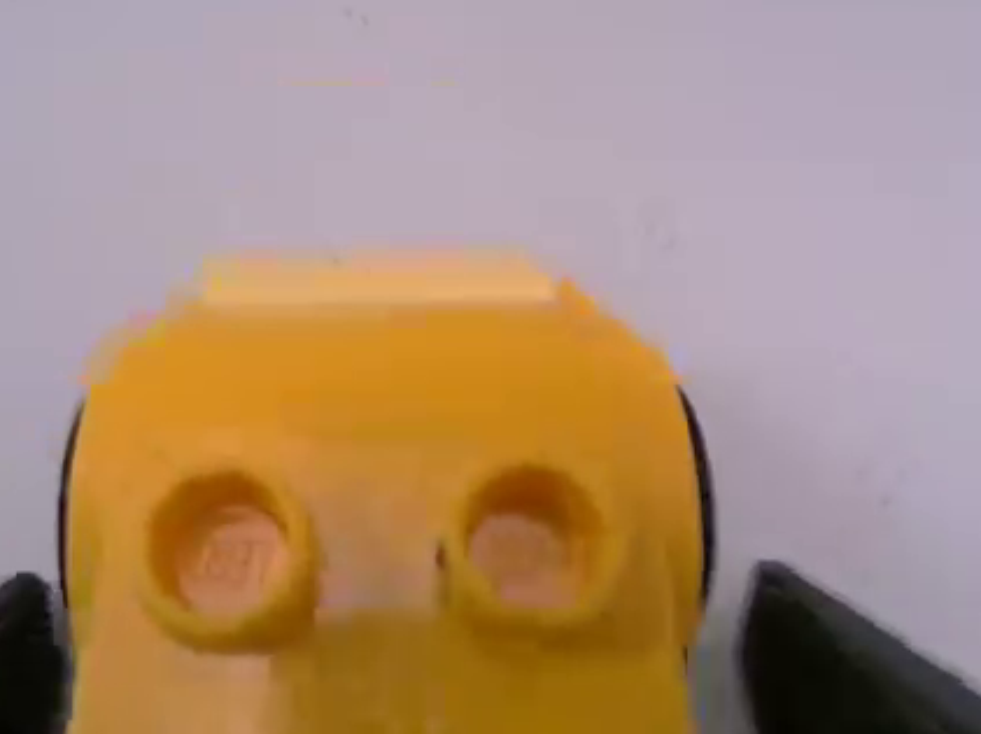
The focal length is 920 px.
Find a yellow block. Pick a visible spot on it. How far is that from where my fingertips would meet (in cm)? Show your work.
Where the fingertips would meet: at (398, 618), depth ≈ 9.5 cm
Yellow block: at (385, 551), depth ≈ 6.3 cm
Forward = object depth − fingertip depth = 6.3 − 9.5 = -3.2 cm
Right of the fingertips ≈ -0.1 cm
Down from the fingertips ≈ -1.6 cm
Straight-line distance = √(forward² + right² + down²) = √((-3.2)² + (-0.1)² + (-1.6)²) = 3.6 cm
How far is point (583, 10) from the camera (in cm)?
15.4
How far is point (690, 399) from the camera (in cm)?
11.8
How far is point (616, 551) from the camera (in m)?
0.062
